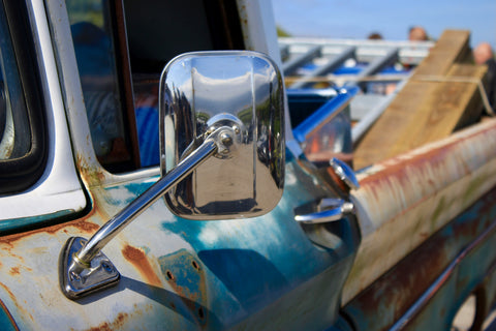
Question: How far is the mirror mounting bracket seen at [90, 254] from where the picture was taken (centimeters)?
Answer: 90.4 cm from the camera.

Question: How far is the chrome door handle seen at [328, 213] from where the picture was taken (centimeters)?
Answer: 124.5 cm from the camera.

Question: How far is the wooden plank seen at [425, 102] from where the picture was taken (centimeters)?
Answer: 276.8 cm from the camera.

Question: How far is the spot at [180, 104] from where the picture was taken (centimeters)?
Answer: 90.8 cm from the camera.

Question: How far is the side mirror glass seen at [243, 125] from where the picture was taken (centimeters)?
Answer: 93.1 cm from the camera.

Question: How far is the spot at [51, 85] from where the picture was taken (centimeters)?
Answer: 100.4 cm from the camera.

